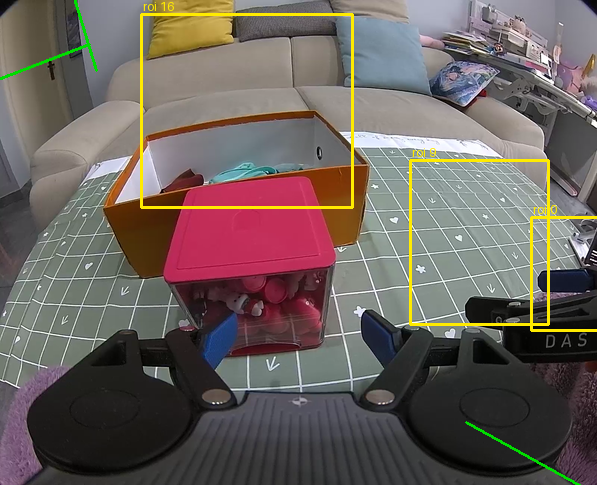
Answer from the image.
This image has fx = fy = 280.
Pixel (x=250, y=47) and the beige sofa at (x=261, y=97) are 39.2 centimeters apart.
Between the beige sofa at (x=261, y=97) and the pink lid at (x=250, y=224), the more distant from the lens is the beige sofa.
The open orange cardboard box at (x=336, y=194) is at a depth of 29.1 centimeters.
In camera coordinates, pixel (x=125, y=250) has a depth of 27.4 centimeters.
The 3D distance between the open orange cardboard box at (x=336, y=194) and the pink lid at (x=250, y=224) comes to 12.2 centimeters.
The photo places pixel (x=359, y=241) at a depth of 35.8 centimeters.
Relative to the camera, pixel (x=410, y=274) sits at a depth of 31.4 centimeters.
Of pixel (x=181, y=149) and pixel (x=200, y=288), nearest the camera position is pixel (x=200, y=288).
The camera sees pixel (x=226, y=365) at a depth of 23.6 centimeters.
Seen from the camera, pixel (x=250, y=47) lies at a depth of 101.4 centimeters.
